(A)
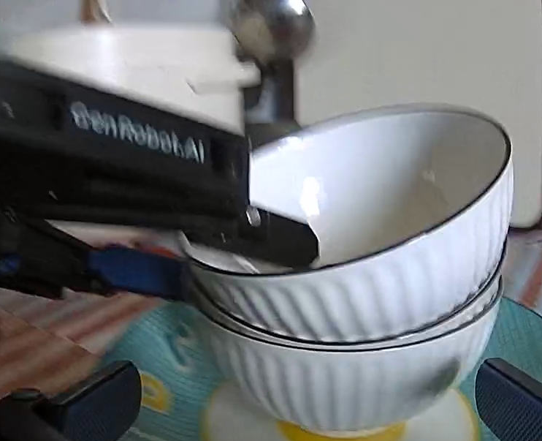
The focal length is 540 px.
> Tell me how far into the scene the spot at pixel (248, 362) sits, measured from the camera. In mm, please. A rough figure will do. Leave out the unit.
166
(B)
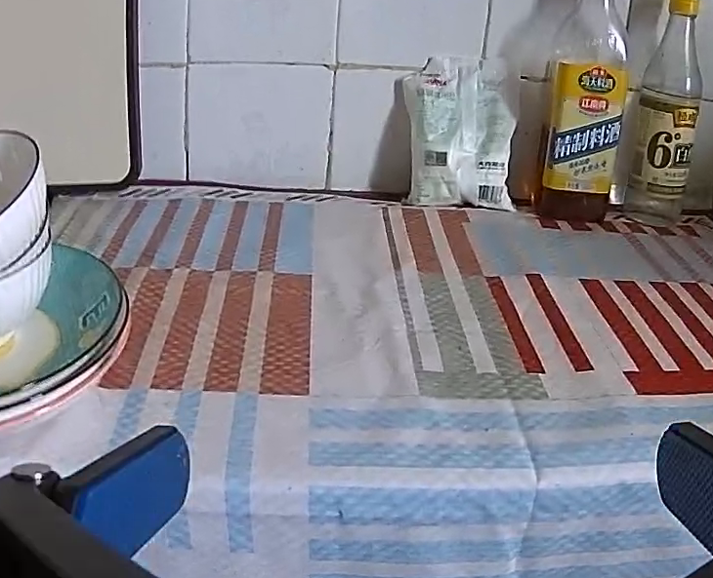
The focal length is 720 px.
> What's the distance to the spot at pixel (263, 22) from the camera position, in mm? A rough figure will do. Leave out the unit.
692
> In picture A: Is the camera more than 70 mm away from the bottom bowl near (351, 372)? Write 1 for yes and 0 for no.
1
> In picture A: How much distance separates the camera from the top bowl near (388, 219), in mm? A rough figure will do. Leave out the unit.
219
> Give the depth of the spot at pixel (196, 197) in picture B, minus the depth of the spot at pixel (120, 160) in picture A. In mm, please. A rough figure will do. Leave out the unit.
595
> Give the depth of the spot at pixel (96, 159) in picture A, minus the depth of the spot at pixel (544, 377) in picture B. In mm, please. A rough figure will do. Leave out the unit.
-346
